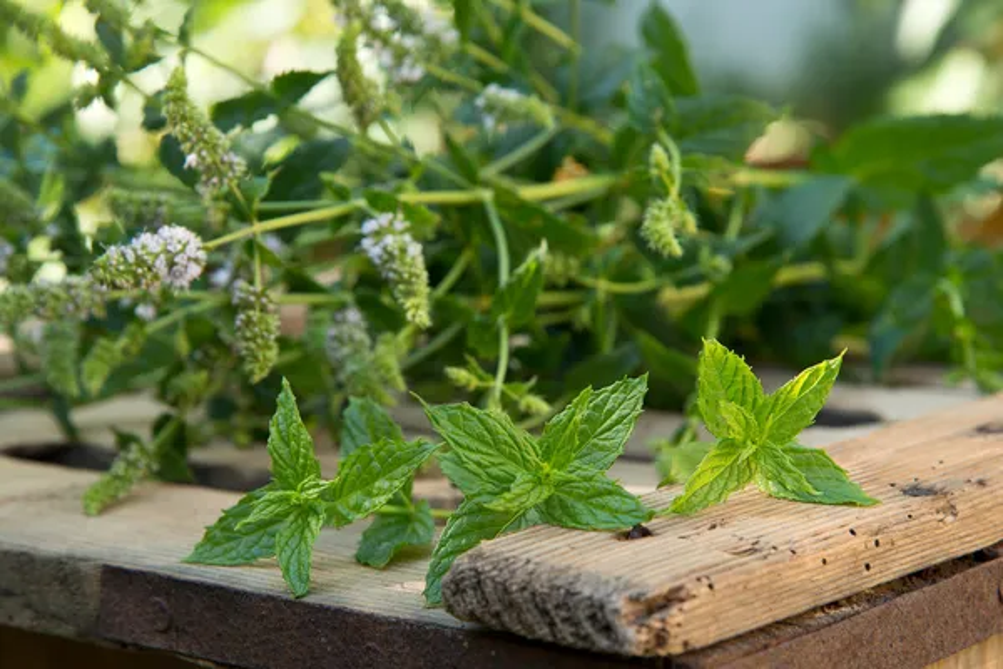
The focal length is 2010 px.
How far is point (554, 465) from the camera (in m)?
0.640
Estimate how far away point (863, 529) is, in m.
0.627
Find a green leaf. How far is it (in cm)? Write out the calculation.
Pixel: (482, 449)
Edges: (425, 410), (530, 472)
Size in the image = √((530 − 425)² + (472 − 410)²) = 122 px
Real size ≈ 3.9 cm
Depth = focal length × real size ÷ size in the image = 2010 × 3.9 ÷ 122 = 64.3 cm
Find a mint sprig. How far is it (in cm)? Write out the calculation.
Pixel: (306, 497)
Edges: (186, 561), (420, 440)
Size in the image = √((420 − 186)² + (561 − 440)²) = 263 px
Real size ≈ 8.6 cm
Depth = focal length × real size ÷ size in the image = 2010 × 8.6 ÷ 263 = 65.7 cm
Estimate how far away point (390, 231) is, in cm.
74.5
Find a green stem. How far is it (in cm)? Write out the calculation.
Pixel: (500, 283)
Edges: (492, 199), (500, 400)
Size in the image = √((500 − 492)² + (400 − 199)²) = 201 px
Real size ≈ 8.0 cm
Depth = focal length × real size ÷ size in the image = 2010 × 8.0 ÷ 201 = 80.0 cm
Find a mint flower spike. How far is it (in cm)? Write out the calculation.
Pixel: (199, 139)
Edges: (168, 81), (228, 188)
Size in the image = √((228 − 168)² + (188 − 81)²) = 123 px
Real size ≈ 4.3 cm
Depth = focal length × real size ÷ size in the image = 2010 × 4.3 ÷ 123 = 70.3 cm
